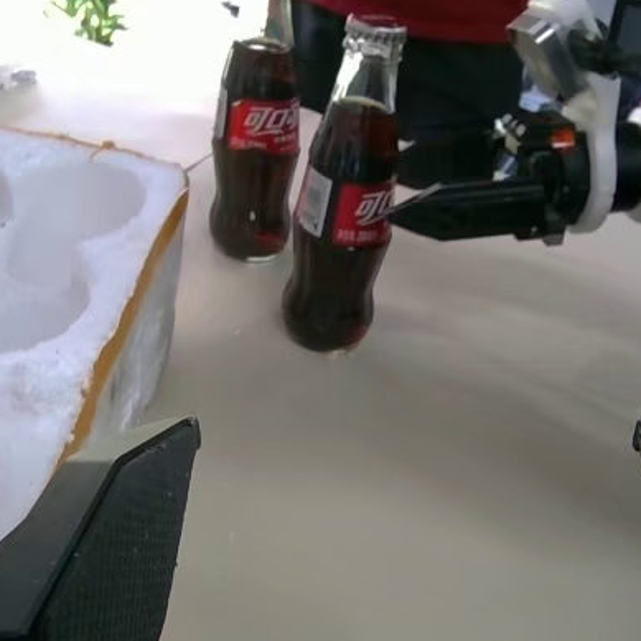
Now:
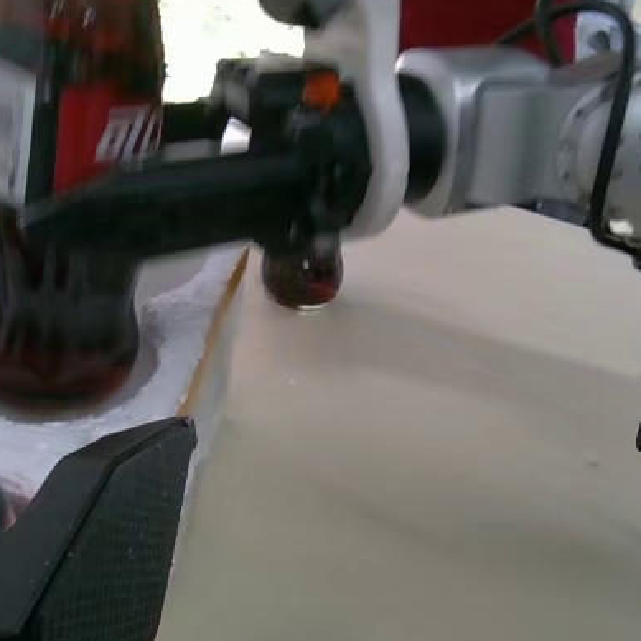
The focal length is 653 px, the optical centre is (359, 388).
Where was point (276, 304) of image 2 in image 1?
[223, 255]
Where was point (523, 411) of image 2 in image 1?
[463, 359]
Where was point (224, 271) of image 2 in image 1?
[159, 215]
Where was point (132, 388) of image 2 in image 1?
[61, 325]
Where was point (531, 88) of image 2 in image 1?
moved
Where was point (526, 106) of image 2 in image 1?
moved
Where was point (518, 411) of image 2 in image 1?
[458, 359]
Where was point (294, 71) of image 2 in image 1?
moved
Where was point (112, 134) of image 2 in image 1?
moved
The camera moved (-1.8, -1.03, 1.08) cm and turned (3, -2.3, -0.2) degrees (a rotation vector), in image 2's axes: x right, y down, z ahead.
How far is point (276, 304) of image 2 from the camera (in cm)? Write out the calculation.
Match in image 1: (223, 255)
Lens distortion: small
With the camera's turn undone = (223, 255) rotated by (-3, 2.3, 0.2) degrees = (252, 291)
Parallax in x = 252 - 276 = -24 px
Pixels from centre = 252 - 359 = -107 px
Depth = (focal length · move right - pixels from centre · move ahead) / parallax = (653 · (-1.8) - (-107) · 1.08) / (-24) = (-1175.4 - (-115.56)) / (-24) = -1059.84 / (-24) = 44.2 cm
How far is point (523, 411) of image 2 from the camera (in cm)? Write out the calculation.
Match in image 1: (463, 359)
Lens distortion: small
With the camera's turn undone = (463, 359) rotated by (-3, 2.3, 0.2) degrees = (490, 394)
Parallax in x = 490 - 523 = -33 px
Pixels from centre = 490 - 359 = 131 px
Depth = (focal length · move right - pixels from centre · move ahead) / parallax = (653 · (-1.8) - 131 · 1.08) / (-33) = (-1175.4 - 141.48) / (-33) = -1316.88 / (-33) = 39.9 cm
